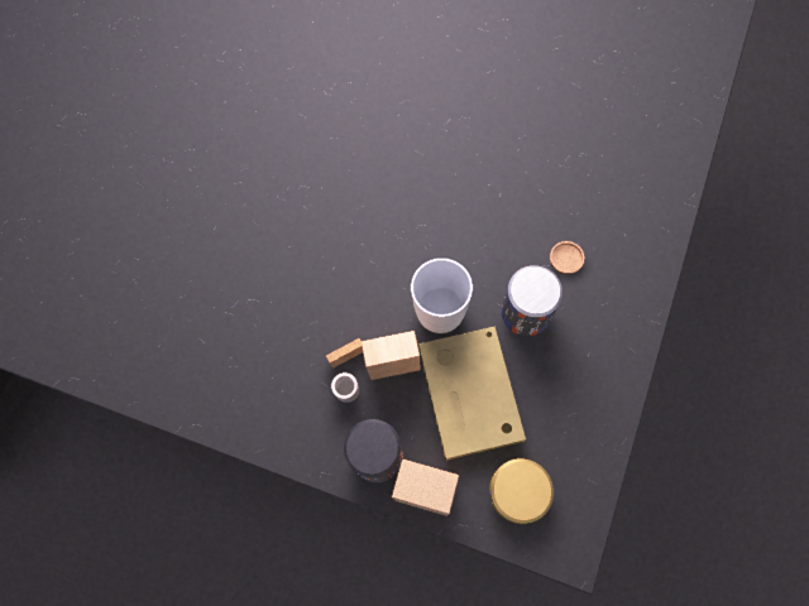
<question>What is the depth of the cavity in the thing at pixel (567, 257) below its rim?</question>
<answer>0.7 cm</answer>
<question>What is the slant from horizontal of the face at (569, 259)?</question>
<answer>0°</answer>
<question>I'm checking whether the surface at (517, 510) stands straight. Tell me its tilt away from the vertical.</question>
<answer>90°</answer>
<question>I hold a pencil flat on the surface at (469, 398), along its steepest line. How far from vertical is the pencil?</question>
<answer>90°</answer>
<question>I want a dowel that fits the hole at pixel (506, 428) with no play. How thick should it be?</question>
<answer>1.5 cm</answer>
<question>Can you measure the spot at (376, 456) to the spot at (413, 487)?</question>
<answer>6.3 cm</answer>
